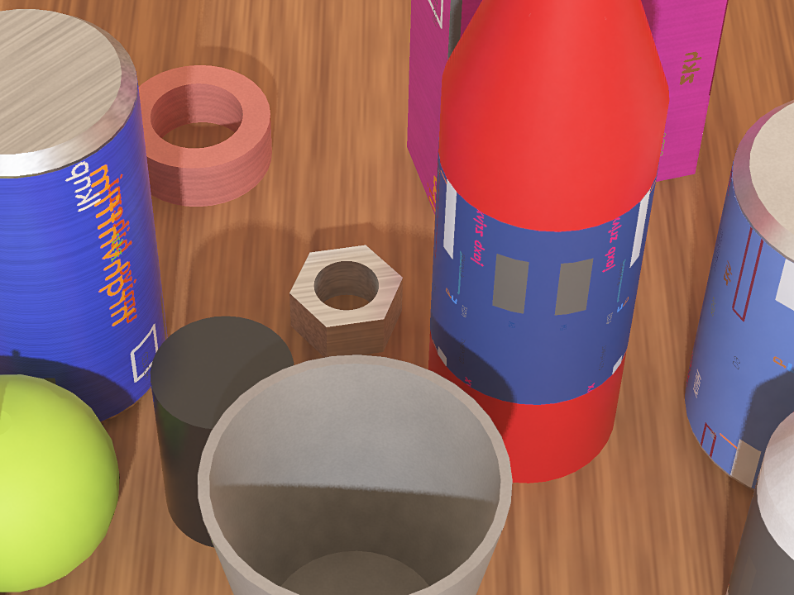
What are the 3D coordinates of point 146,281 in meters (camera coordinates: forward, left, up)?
(0.579, 0.075, 0.005)

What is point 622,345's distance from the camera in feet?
1.862

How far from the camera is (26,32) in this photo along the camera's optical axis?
0.544m

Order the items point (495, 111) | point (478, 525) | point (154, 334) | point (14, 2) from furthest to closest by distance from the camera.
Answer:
point (14, 2)
point (154, 334)
point (478, 525)
point (495, 111)

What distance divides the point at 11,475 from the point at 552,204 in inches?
6.49

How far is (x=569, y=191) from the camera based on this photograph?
49.6 centimetres

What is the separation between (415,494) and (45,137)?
0.472 feet

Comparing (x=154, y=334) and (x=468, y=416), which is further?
(x=154, y=334)

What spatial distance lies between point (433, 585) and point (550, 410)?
0.102 metres

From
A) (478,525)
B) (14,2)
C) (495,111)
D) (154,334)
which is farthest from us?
(14,2)

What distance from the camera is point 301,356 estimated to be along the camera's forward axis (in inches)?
24.65

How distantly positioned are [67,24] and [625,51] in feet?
0.539

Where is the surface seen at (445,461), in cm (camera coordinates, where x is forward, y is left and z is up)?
(53.4, -1.3, -4.5)

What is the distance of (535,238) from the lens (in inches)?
20.08

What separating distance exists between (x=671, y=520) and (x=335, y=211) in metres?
0.164

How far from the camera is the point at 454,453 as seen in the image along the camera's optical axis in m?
0.530

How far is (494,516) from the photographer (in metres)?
0.496

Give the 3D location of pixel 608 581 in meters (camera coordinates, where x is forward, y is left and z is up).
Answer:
(0.573, -0.062, -0.084)

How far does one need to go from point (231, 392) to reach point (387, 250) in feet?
0.429

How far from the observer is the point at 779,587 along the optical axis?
1.680 ft

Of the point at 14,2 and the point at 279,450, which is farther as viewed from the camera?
the point at 14,2

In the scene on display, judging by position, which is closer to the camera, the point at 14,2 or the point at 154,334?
the point at 154,334

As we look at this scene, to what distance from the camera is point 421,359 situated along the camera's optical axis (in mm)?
626
